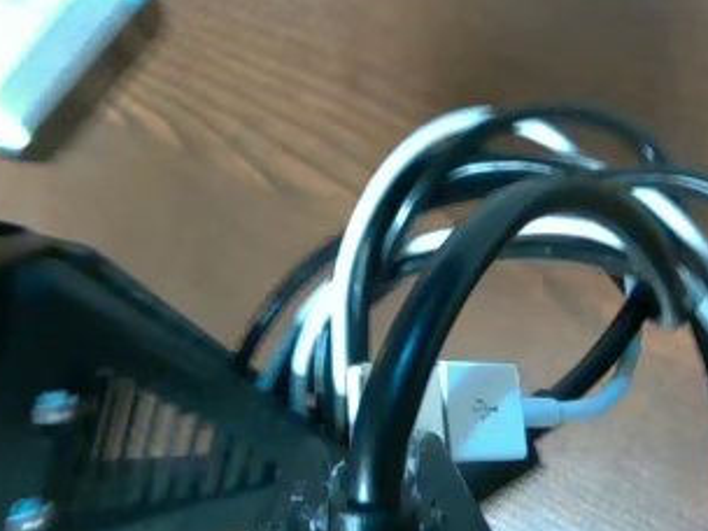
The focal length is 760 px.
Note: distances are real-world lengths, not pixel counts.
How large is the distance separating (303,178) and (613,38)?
17.4cm

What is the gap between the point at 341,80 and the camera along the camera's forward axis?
422mm

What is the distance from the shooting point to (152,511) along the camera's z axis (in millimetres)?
151

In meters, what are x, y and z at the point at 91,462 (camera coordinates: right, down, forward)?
(-0.051, 0.038, 0.147)

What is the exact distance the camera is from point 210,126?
461 mm

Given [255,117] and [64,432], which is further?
[255,117]

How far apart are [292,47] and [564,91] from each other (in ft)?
0.554

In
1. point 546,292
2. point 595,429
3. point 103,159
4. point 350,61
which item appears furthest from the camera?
point 103,159

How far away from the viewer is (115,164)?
0.494 metres

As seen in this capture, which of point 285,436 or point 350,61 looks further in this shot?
point 350,61

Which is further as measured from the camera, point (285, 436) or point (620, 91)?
point (620, 91)

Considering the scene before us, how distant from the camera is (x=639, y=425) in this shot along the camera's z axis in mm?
310

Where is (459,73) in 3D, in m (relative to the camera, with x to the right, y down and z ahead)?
(0.055, -0.099, 0.387)

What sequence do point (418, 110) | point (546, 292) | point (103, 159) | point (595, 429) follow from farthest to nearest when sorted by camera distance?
1. point (103, 159)
2. point (418, 110)
3. point (546, 292)
4. point (595, 429)

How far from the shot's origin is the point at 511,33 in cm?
37.8

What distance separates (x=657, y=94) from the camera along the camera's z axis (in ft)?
1.102

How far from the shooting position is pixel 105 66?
0.143 meters

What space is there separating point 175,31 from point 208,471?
1.319 ft

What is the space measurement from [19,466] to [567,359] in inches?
9.66

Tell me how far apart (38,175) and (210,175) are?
0.158 metres

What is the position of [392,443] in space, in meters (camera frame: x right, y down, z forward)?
(0.004, 0.019, 0.083)

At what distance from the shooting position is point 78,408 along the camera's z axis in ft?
0.464

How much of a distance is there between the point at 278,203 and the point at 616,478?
0.223m
